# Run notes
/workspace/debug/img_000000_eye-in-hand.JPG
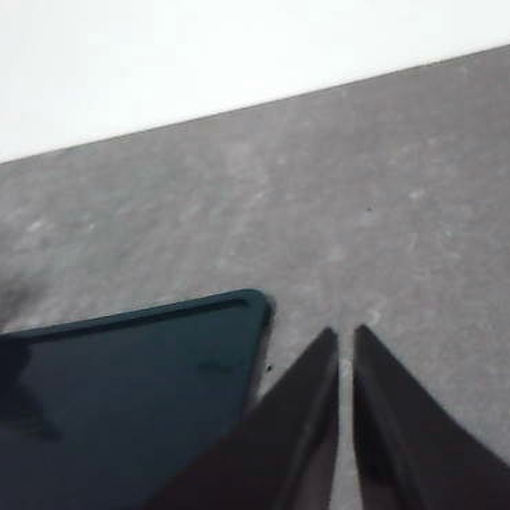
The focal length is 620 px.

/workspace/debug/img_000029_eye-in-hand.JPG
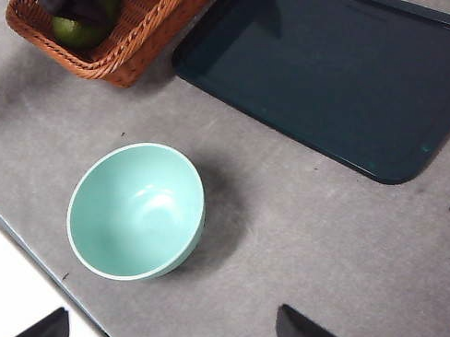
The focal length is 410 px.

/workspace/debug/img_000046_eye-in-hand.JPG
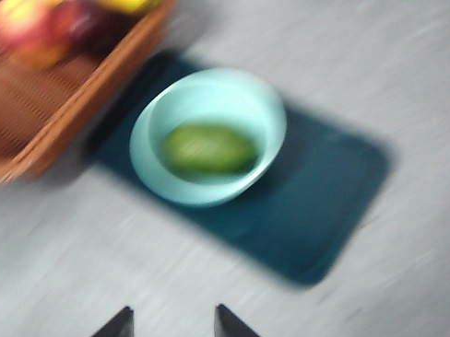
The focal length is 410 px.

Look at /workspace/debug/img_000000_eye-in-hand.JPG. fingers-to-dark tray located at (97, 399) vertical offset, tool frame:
Down: 7.8 inches.
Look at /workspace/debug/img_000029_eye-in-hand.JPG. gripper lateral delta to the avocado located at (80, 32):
Left: 4.0 inches.
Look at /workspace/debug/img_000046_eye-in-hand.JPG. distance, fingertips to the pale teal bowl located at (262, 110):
10.7 inches.
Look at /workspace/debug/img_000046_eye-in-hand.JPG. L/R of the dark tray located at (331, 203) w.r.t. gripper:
Right.
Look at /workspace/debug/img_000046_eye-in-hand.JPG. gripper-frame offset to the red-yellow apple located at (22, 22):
Left: 6.0 inches, up: 4.2 inches and forward: 14.5 inches.
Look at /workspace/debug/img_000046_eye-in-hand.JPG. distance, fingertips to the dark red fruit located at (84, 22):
15.7 inches.
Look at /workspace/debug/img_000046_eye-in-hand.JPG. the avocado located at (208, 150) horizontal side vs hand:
Right.
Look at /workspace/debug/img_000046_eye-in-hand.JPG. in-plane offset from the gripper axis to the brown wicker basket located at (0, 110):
Left: 7.6 inches and up: 0.6 inches.
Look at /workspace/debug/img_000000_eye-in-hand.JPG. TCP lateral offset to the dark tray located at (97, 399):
Left: 6.3 inches.
